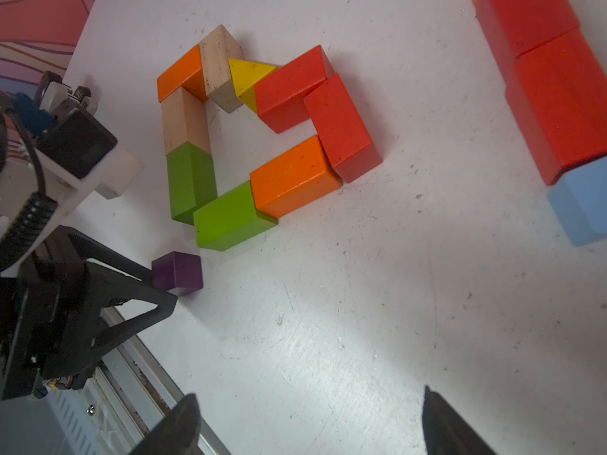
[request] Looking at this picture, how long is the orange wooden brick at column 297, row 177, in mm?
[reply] ~61 millimetres
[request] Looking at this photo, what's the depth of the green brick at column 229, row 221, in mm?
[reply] ~230 millimetres
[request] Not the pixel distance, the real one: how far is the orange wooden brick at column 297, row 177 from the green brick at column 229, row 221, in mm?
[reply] ~65 millimetres
